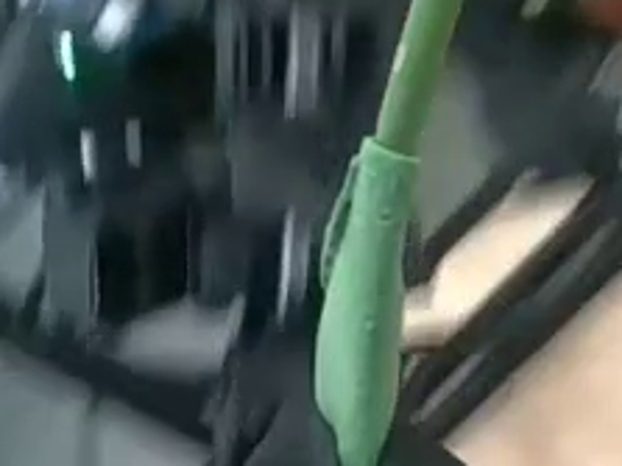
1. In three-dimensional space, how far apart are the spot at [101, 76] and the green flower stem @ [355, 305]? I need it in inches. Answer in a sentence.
The direct distance between the spot at [101, 76] and the green flower stem @ [355, 305] works out to 10.7 inches.
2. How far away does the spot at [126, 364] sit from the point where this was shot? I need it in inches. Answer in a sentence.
The spot at [126, 364] has a depth from the camera of 26.8 inches.
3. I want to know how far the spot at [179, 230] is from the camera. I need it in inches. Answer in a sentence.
Relative to the camera, the spot at [179, 230] sits at a depth of 12.9 inches.
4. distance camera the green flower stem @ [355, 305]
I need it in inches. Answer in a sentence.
The green flower stem @ [355, 305] is at a depth of 4.0 inches.
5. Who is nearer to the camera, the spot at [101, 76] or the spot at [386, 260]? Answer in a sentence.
The nearer to the camera, of the spot at [101, 76] and the spot at [386, 260], is the spot at [386, 260].
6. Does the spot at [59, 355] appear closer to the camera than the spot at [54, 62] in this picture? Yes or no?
no
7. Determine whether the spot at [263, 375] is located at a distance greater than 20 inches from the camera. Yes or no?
no
